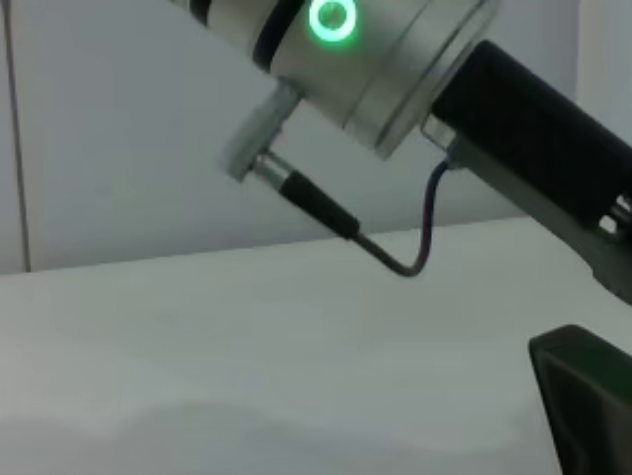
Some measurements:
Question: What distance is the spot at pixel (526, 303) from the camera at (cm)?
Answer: Looks like 73cm.

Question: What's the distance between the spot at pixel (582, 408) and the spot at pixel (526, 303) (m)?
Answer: About 0.33m.

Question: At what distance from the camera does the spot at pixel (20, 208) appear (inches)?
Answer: Close to 31in.

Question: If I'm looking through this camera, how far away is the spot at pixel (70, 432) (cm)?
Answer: Around 56cm.

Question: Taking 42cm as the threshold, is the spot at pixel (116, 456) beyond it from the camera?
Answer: Yes.

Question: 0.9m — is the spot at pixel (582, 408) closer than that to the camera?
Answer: Yes.

